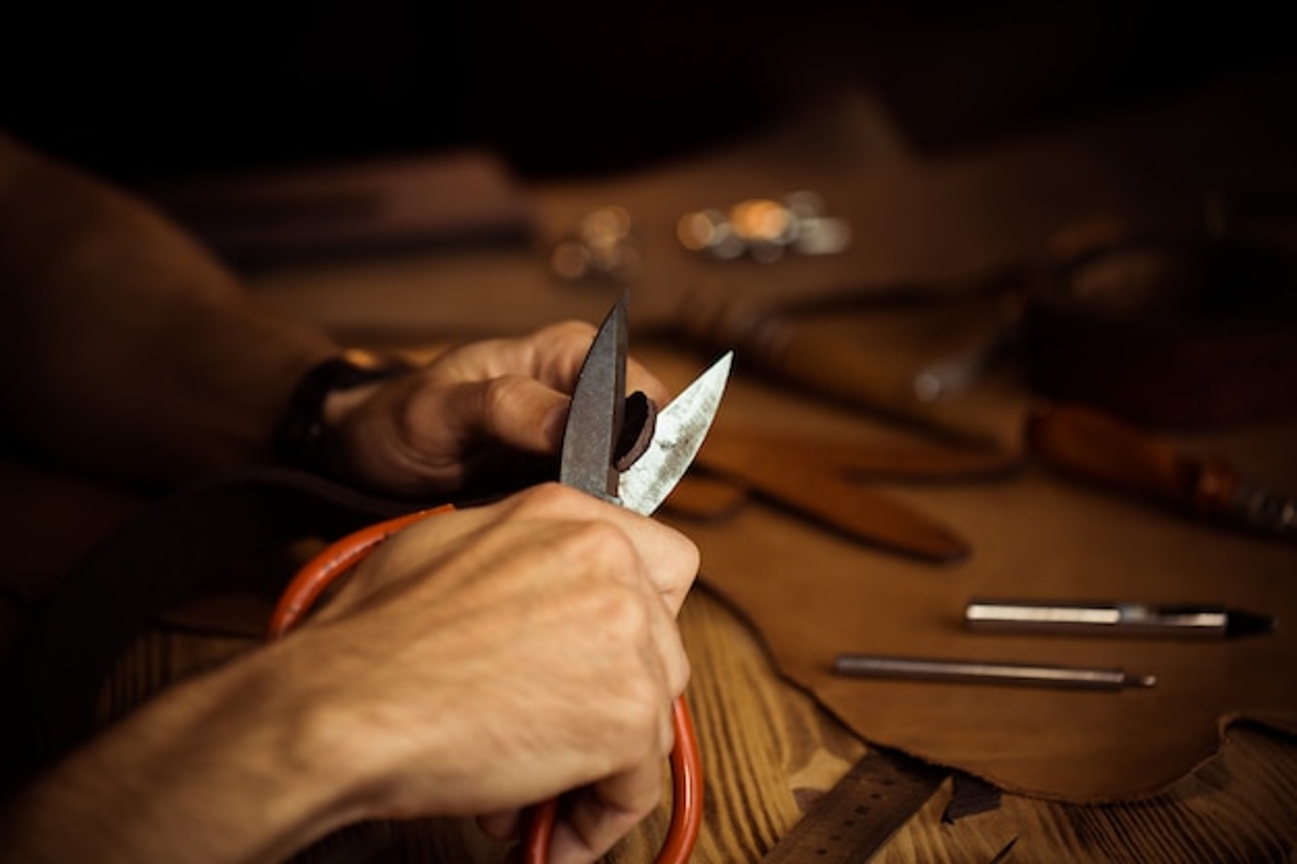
closer: the black wristband seen at [311, 400] or the point at [450, 539] = the point at [450, 539]
the point at [411, 556] camera range = 0.657 metres
lens-to-point at [825, 135] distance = 1.252 metres
camera depth of the point at [382, 645] = 0.626 metres
